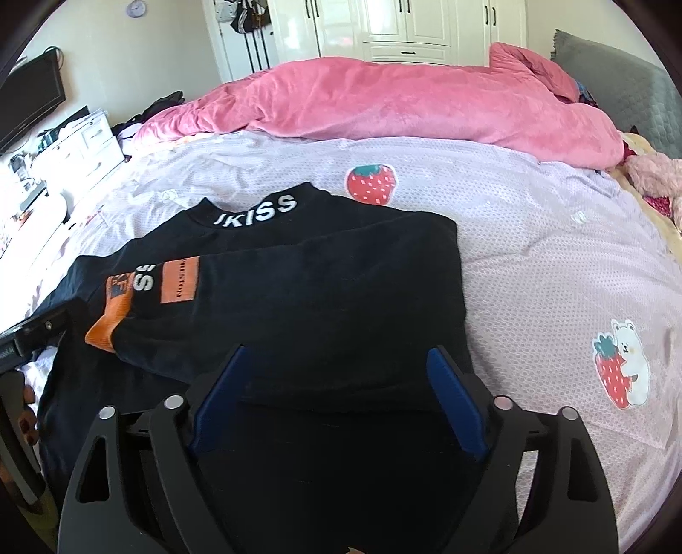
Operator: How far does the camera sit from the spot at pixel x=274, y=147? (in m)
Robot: 0.378
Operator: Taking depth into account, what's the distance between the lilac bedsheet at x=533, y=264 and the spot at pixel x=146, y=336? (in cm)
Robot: 34.5
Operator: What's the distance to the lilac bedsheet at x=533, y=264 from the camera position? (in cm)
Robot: 18.7
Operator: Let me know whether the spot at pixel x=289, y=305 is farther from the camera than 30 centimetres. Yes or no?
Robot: no
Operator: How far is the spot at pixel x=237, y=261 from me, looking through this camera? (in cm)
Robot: 22.0
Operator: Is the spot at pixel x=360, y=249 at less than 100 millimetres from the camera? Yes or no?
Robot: no
